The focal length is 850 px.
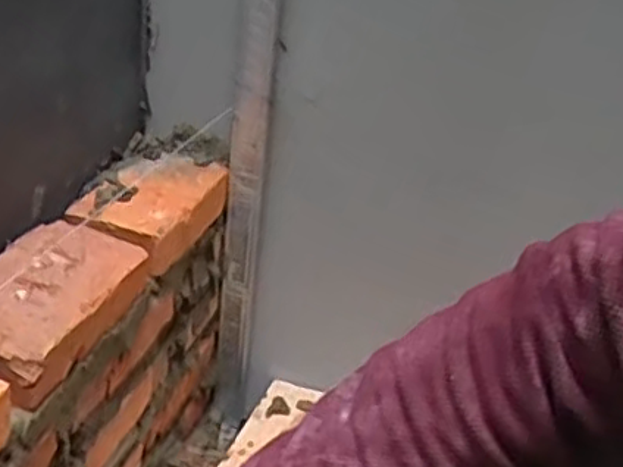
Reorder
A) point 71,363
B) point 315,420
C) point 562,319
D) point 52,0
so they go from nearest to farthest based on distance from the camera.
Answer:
point 562,319 → point 315,420 → point 71,363 → point 52,0

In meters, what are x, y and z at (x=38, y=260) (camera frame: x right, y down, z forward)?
(-0.216, 0.022, 0.667)

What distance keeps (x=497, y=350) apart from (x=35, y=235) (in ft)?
1.51

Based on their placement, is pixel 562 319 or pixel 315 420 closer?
pixel 562 319

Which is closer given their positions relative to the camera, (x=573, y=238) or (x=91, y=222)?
(x=573, y=238)

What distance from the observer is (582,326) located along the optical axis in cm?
34.4

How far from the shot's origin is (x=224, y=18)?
0.83 metres

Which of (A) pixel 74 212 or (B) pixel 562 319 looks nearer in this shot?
(B) pixel 562 319

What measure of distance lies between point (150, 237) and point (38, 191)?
0.11 m

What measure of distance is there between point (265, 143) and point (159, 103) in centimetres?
12.9

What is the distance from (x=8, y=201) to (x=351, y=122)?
1.189 feet

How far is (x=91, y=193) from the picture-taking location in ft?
2.58

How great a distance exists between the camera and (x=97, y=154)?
31.82 inches

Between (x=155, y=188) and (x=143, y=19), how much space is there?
0.18 m

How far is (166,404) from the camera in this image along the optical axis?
34.30 inches

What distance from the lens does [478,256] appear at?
100.7 centimetres

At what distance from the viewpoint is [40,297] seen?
2.060ft

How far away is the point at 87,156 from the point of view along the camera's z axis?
790 mm

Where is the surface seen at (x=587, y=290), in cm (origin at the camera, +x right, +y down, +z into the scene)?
(11.1, 2.3, 34.4)

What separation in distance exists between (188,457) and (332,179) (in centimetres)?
34.0

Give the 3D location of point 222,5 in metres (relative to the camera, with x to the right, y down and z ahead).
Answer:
(-0.086, -0.221, 0.821)

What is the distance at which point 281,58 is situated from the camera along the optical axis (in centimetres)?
85.0

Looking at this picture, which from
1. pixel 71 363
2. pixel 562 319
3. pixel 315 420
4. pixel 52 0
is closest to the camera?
pixel 562 319
